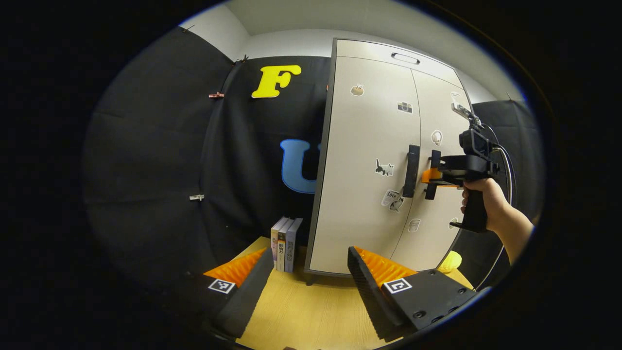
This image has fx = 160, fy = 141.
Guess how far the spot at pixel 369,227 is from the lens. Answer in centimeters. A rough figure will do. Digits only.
39

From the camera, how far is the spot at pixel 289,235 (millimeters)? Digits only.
533

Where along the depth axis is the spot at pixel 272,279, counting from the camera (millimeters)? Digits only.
494

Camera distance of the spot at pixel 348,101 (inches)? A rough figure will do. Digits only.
15

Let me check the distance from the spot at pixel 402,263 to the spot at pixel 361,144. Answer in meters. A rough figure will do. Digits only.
0.47

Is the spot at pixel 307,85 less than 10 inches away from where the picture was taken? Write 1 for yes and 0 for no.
0

